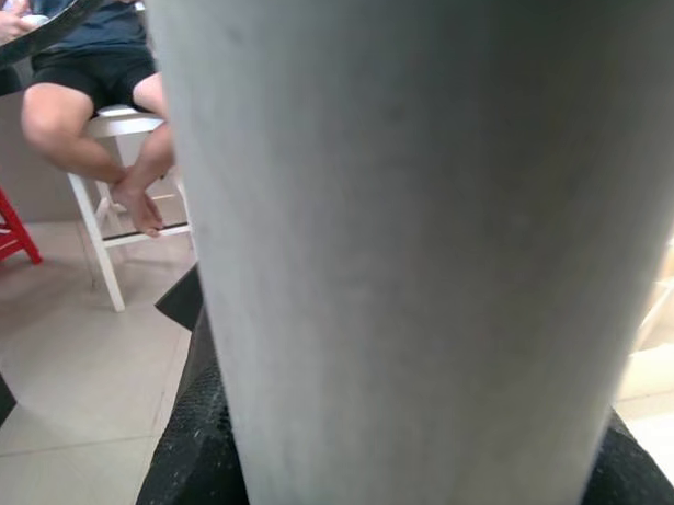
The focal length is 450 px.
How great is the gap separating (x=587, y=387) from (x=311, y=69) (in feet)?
0.172

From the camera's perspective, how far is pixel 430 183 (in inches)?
1.75

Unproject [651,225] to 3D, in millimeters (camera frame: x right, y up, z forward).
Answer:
(36, 3, 50)

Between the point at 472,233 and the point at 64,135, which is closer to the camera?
the point at 472,233

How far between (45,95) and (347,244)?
114.6cm

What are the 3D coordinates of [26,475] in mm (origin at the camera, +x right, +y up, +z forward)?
(-598, -431, 858)

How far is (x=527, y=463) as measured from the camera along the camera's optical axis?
0.061m

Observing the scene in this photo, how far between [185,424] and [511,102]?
6.0 centimetres

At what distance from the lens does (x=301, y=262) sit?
0.051m

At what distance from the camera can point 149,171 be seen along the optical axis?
104.7 centimetres

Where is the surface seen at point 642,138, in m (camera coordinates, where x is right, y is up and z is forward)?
(0.031, 0.012, 0.045)

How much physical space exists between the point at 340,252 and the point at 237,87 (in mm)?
21

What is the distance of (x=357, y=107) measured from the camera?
1.70 inches

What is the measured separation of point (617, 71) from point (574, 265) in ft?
0.065

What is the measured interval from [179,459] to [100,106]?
1.151 m

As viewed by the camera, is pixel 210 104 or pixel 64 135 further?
pixel 64 135

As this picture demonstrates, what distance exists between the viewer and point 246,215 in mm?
52

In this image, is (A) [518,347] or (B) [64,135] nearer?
(A) [518,347]

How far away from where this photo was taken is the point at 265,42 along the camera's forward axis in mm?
43

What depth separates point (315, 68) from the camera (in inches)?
1.69

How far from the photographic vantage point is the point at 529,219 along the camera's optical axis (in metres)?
0.046
